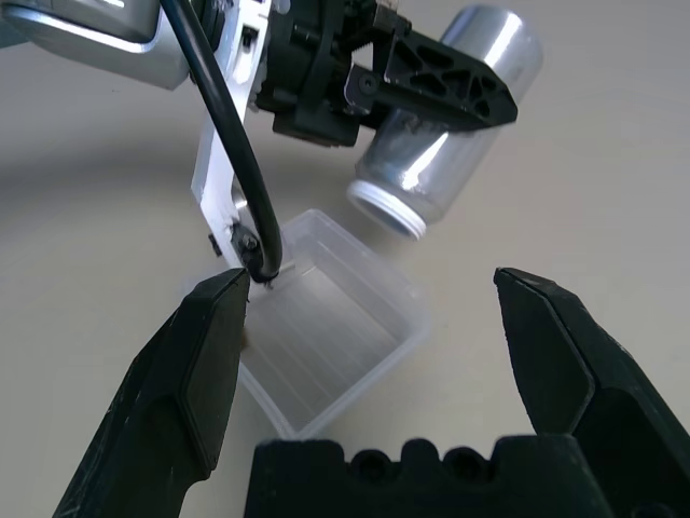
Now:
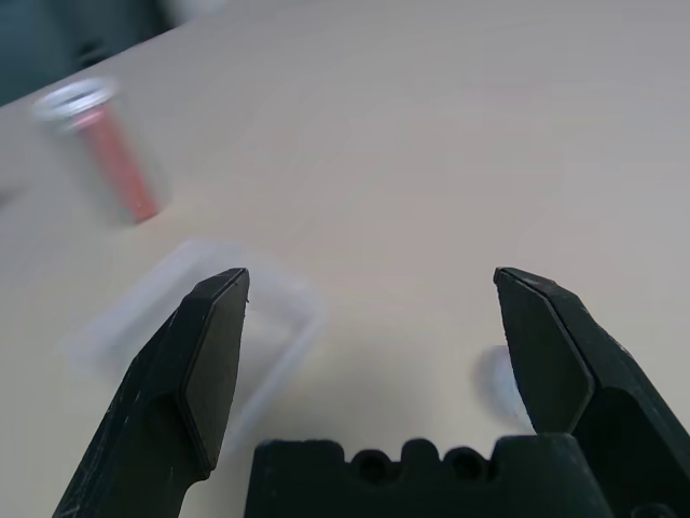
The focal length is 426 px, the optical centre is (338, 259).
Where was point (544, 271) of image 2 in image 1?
[647, 336]
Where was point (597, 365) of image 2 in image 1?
on the gripper
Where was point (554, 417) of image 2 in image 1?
on the gripper
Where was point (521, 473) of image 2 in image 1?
on the gripper
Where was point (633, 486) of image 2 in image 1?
on the gripper
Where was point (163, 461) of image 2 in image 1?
on the gripper
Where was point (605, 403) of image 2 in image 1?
on the gripper
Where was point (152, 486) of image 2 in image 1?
on the gripper
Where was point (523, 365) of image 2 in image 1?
on the gripper
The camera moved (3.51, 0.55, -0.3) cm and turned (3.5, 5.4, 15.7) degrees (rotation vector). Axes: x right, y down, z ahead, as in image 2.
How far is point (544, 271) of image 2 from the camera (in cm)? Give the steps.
Match in image 1: (647, 336)
Lens distortion: small
With the camera's turn undone = (647, 336) rotated by (-3.5, -5.4, -15.7) degrees = (604, 280)
Shift in x = 604 - 544 = 60 px
Pixels from centre = 604 - 338 = 266 px
Depth = (focal length * move right - pixels from centre * move ahead) / shift = (426 * 3.51 - 266 * (-0.3)) / 60 = (1495.26 - (-79.8)) / 60 = 1575.06 / 60 = 26.3 cm
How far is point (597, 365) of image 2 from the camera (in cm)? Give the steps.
Match in image 1: it moves with the camera, so can't triangulate
Depth by eye: about 7.8 cm
